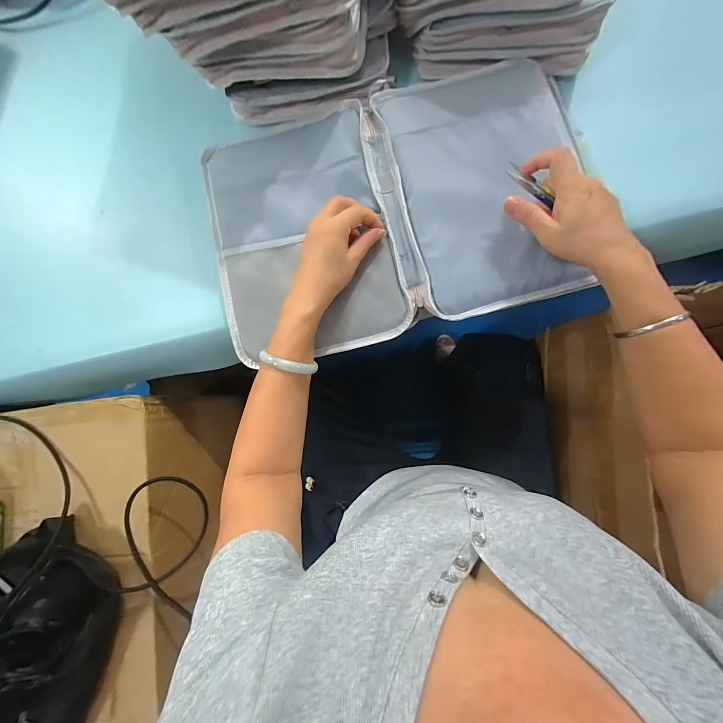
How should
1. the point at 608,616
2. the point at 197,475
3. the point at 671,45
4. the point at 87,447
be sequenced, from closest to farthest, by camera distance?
the point at 608,616 < the point at 87,447 < the point at 197,475 < the point at 671,45

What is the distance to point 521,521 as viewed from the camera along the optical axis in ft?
0.816

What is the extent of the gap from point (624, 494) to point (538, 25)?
1.971 feet

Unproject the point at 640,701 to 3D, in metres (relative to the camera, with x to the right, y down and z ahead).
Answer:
(0.128, 0.156, 0.141)

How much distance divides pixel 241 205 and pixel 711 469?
55.3 centimetres

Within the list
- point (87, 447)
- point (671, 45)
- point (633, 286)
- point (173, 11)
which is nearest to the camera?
point (633, 286)

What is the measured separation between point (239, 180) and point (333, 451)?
1.476 ft

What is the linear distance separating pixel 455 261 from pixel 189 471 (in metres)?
0.499

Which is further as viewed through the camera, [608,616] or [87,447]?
[87,447]

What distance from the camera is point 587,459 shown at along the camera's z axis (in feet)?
1.580

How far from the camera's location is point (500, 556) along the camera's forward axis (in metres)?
0.231

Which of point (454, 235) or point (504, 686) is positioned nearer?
point (504, 686)

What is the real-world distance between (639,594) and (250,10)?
2.002 ft

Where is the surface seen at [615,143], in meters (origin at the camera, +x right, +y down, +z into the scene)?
(0.563, -0.485, 0.684)

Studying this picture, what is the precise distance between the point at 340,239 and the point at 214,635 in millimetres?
341

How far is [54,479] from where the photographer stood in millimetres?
442

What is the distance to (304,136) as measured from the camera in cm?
40.8

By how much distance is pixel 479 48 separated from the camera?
0.394m

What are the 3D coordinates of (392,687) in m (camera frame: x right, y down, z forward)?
(0.017, 0.172, 0.163)

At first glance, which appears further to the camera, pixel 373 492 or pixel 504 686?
pixel 373 492

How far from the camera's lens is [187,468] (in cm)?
48.5

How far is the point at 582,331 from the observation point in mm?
506

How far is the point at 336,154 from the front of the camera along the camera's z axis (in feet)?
1.288
